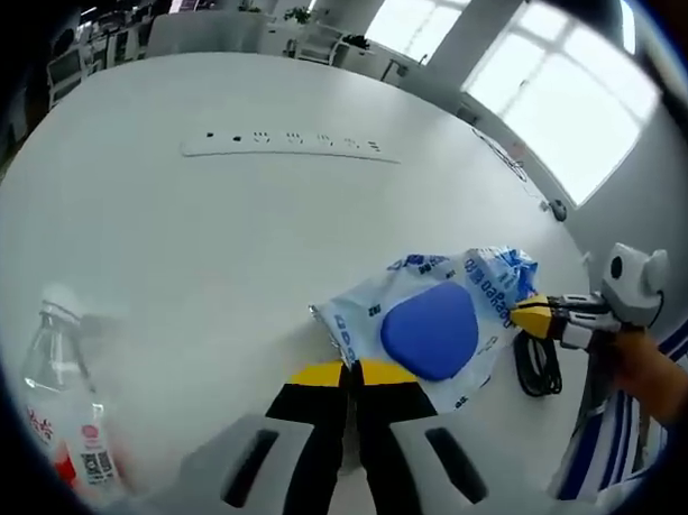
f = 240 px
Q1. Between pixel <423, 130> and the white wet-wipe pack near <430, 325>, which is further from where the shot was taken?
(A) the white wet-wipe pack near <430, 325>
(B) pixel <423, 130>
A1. (B)

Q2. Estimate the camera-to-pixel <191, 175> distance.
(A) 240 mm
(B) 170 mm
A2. (B)

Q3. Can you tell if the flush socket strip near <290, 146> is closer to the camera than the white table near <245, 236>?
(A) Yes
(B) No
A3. (B)

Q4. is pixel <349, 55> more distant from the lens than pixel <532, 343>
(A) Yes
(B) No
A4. (A)

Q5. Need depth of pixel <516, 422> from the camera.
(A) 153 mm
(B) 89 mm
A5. (A)

